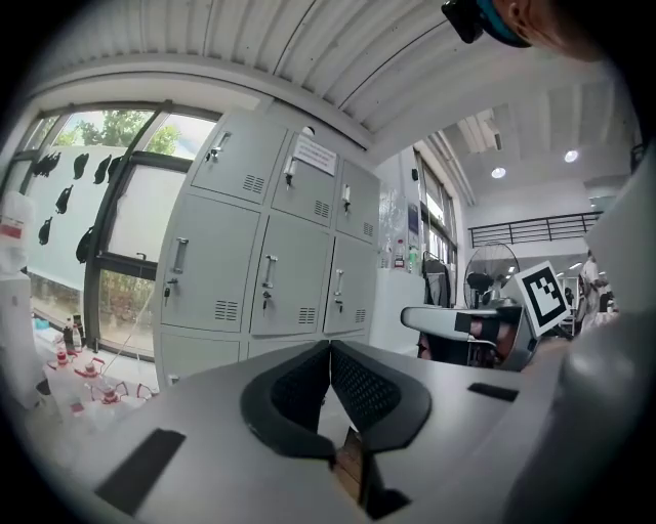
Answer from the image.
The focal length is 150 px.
Prompt: Tell me the distance from the camera to point (359, 120). In metres, please. A rough figure will do.
Response: 1.3 m

Prompt: Point (433, 170) is how far from the camera? In metres, please. A rough figure will do.
Response: 3.5 m

Prompt: For this photo, is point (438, 179) or point (310, 251) closer to the camera?
Response: point (310, 251)

Prompt: Does the camera see point (440, 223) from a shorter distance than point (183, 288)?
Response: no

Prompt: What's the straight distance from point (310, 251) over to point (433, 170)? In metres, please. A rough figure will do.
Response: 4.9 m

Prompt: Based on this photo, what's the distance between point (438, 179) and point (183, 288)? In metres, please. A rough figure will do.
Response: 5.6 m

